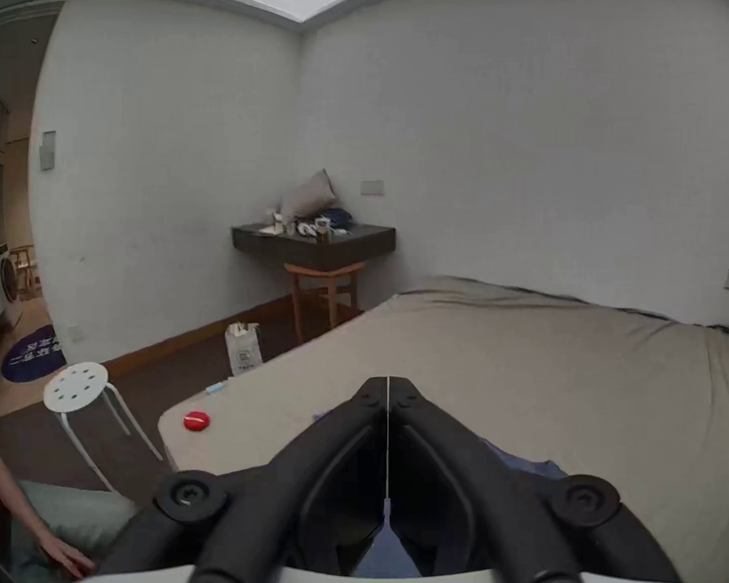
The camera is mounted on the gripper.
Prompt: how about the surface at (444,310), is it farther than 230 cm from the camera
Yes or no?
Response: No

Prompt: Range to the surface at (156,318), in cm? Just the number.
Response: 155.1

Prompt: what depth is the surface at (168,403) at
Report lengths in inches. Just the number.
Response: 49.1

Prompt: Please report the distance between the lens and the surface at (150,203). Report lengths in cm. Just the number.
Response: 135.8

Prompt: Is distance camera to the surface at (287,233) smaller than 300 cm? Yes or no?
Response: Yes

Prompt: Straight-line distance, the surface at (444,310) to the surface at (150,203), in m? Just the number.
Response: 1.736

